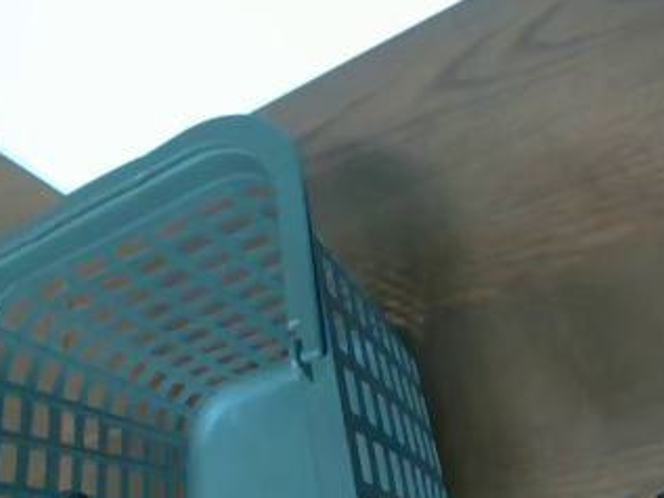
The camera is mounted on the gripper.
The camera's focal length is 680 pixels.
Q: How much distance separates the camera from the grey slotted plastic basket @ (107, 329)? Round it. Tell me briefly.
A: The grey slotted plastic basket @ (107, 329) has a depth from the camera of 21 in.
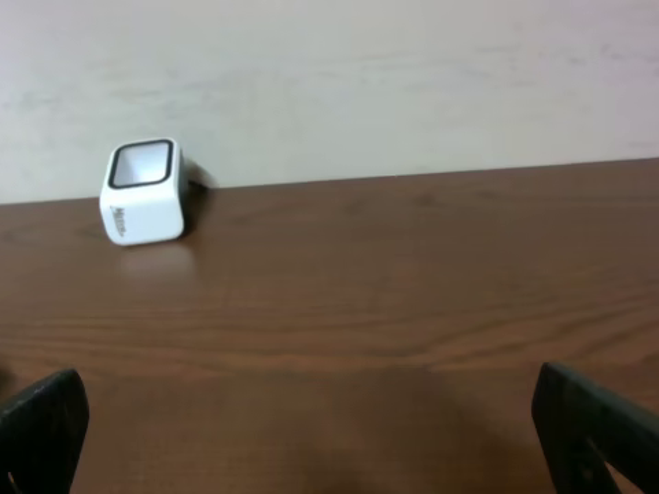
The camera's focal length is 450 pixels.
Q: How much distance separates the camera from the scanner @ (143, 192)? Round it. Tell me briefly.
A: The scanner @ (143, 192) has a depth from the camera of 18 in.
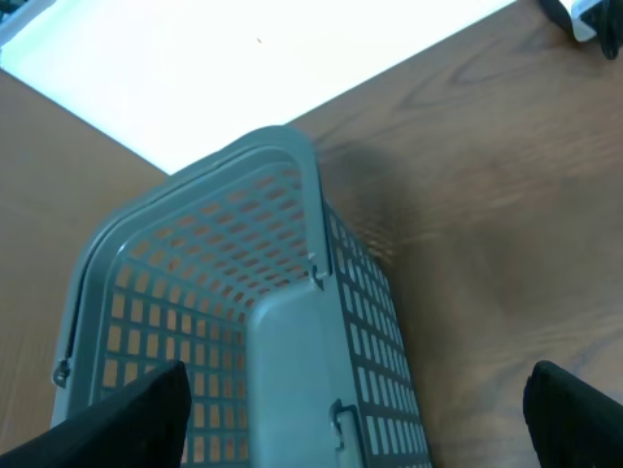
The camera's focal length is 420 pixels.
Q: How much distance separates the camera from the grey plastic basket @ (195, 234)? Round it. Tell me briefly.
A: The grey plastic basket @ (195, 234) has a depth from the camera of 20 in.
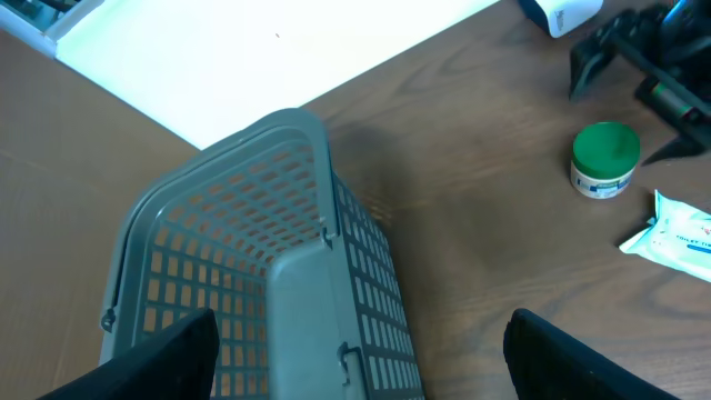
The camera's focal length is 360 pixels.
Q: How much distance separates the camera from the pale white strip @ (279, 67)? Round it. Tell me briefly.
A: The pale white strip @ (279, 67) has a depth from the camera of 29 in.
